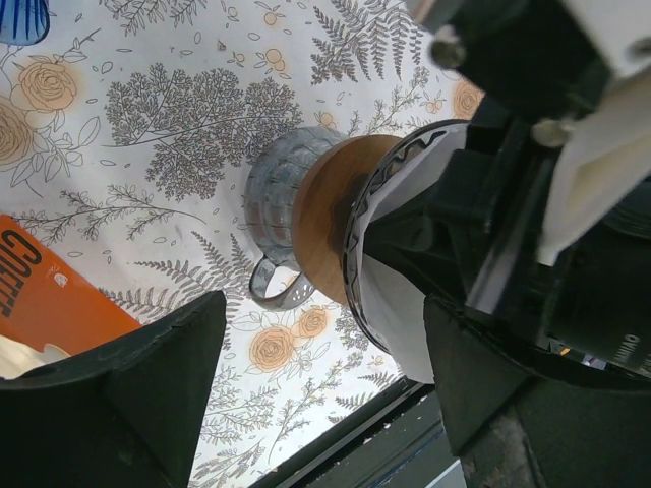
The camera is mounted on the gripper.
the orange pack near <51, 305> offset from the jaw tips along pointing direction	3 cm
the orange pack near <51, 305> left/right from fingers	14 cm left
